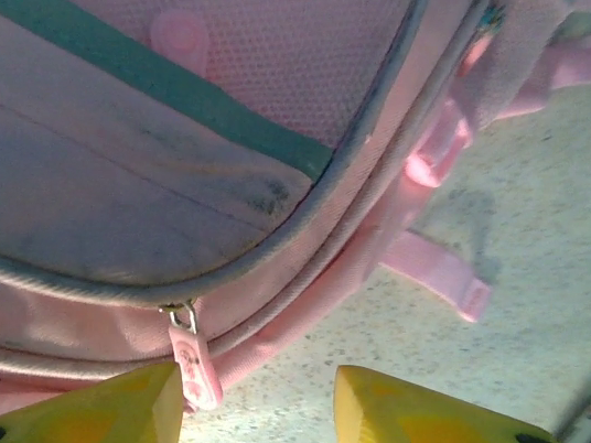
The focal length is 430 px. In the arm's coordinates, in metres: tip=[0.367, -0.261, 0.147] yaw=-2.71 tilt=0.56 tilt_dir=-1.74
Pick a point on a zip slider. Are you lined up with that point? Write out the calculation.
Zip slider: pixel (202, 385)
Spot straight below the gripper: (218, 343)
Offset right in the image ≈ -0.007 m
Offset up in the image ≈ -0.008 m
Image right, in the arm's axes = (cos(yaw), sin(yaw)) = (cos(-2.71), sin(-2.71)) = (-0.908, -0.418)
Image up, in the arm's axes = (-sin(yaw), cos(yaw)) = (0.418, -0.908)
Move = offset right · image right + offset up · image up = -0.007 · (-0.908, -0.418) + (-0.008) · (0.418, -0.908) = (0.003, 0.010) m
Goal = tip + move = (0.367, -0.261) + (0.003, 0.010) = (0.370, -0.251) m
Distance to move = √(0.003² + 0.010²) = 0.010 m
Lined up (within 0.02 m)? 0.010 < 0.02, so yes
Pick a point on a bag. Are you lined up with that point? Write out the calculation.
Bag: pixel (206, 96)
Spot straight below the gripper: (218, 343)
Offset right in the image ≈ -0.010 m
Offset up in the image ≈ 0.065 m
Image right, in the arm's axes = (cos(yaw), sin(yaw)) = (cos(-2.71), sin(-2.71)) = (-0.908, -0.418)
Image up, in the arm's axes = (-sin(yaw), cos(yaw)) = (0.418, -0.908)
Move = offset right · image right + offset up · image up = -0.010 · (-0.908, -0.418) + 0.065 · (0.418, -0.908) = (0.036, -0.055) m
Goal = tip + move = (0.367, -0.261) + (0.036, -0.055) = (0.403, -0.316) m
Distance to move = √(0.036² + (-0.055)²) = 0.066 m
Lined up (within 0.02 m)? 0.066 ≥ 0.02, so no
